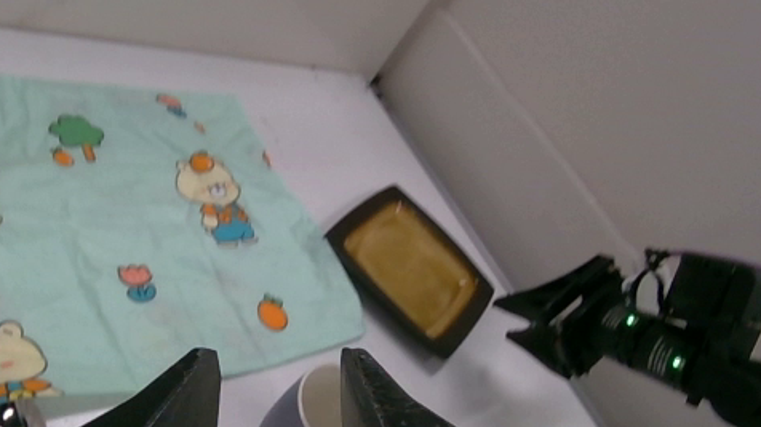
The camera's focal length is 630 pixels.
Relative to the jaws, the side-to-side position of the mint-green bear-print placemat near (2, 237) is 23.5 cm left.
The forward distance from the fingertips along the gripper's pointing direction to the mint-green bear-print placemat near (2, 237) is 27.1 cm.
